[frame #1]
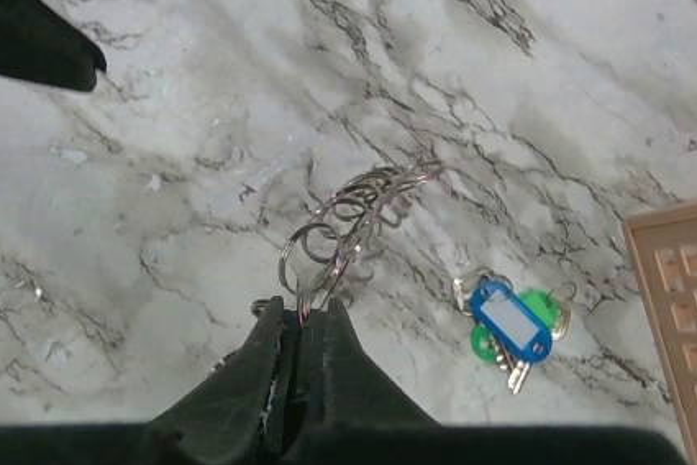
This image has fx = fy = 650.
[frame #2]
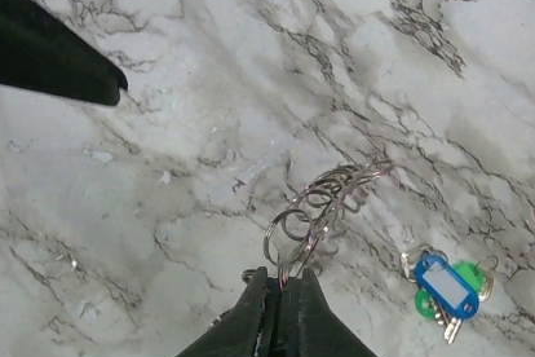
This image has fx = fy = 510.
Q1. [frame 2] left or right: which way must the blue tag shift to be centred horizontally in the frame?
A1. left

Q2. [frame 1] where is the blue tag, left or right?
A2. right

